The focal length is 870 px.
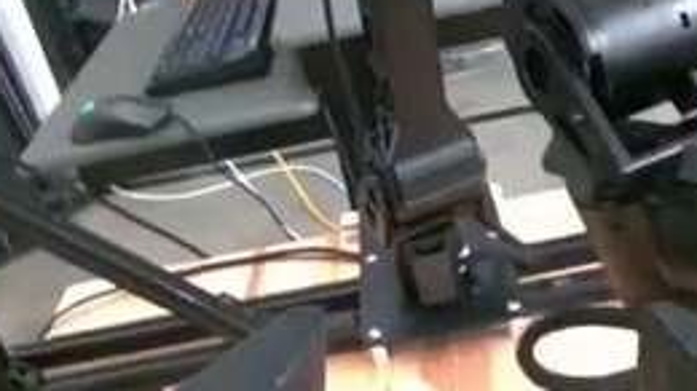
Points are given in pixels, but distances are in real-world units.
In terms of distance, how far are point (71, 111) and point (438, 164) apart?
0.655 meters

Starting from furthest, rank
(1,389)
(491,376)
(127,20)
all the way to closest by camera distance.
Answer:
(127,20), (1,389), (491,376)

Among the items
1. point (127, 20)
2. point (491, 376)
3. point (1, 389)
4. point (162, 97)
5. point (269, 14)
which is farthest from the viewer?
point (127, 20)

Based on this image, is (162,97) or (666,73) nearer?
(666,73)

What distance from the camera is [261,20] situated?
120.0cm

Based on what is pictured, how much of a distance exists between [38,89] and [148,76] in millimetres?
2501

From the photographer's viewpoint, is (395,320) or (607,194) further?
(395,320)

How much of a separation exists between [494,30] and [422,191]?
40.6 centimetres

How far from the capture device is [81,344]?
2.397 ft

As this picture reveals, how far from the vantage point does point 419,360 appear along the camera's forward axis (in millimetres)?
645

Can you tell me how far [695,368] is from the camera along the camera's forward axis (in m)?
0.086

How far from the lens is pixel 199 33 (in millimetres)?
1225

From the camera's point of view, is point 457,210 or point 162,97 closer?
point 457,210

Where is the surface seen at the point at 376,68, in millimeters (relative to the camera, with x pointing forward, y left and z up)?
(577, -20, 85)

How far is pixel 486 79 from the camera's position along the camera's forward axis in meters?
3.237

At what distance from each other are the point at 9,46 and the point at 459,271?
3.091 metres

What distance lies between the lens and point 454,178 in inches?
23.75

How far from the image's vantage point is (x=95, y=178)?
989 millimetres

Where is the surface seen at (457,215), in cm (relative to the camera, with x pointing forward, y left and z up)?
(64.0, -8.2, -1.5)

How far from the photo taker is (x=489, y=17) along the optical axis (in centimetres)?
94.1

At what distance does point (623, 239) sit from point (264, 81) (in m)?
0.800

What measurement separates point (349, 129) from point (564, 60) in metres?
0.669

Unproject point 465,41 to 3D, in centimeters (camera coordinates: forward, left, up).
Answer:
(95.4, -13.1, 17.1)
